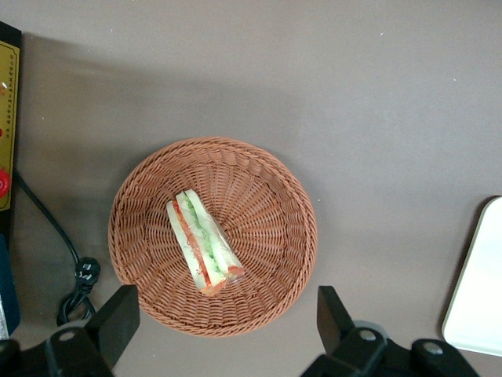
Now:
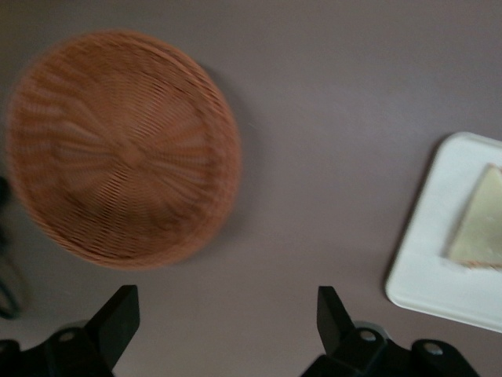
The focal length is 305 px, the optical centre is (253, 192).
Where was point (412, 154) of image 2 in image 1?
[460, 215]
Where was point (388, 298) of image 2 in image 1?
[445, 341]
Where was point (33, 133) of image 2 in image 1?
[131, 223]
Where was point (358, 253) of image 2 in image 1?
[415, 303]
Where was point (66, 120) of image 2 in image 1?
[155, 207]
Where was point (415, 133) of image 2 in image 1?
[461, 197]
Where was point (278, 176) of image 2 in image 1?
[343, 241]
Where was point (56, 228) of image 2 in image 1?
[154, 304]
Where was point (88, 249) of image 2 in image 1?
[183, 321]
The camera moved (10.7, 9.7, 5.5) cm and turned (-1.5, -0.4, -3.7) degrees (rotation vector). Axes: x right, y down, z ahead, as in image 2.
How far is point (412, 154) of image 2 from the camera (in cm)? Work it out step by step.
Same point in image 1: (460, 215)
Lens distortion: small
Corrected for the turn = (460, 215) rotated by (1.5, 0.4, 3.7) degrees = (461, 220)
Parallax in y = 220 - 154 = 66 px
Pixels from centre = 220 - 192 = 28 px
Depth = (focal length * move down - pixels from centre * move ahead) / parallax = (305 * 9.7 - 28 * 5.5) / 66 = (2958.5 - 154) / 66 = 2804.5 / 66 = 42.5 cm
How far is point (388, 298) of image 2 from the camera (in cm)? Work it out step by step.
Same point in image 1: (445, 341)
Lens distortion: small
Corrected for the turn = (445, 341) rotated by (1.5, 0.4, 3.7) degrees = (436, 344)
Parallax in x = 436 - 388 = 48 px
Pixels from centre = 436 - 253 = 183 px
Depth = (focal length * move right - pixels from centre * move ahead) / parallax = (305 * 10.7 - 183 * 5.5) / 48 = (3263.5 - 1006.5) / 48 = 2257 / 48 = 47.0 cm
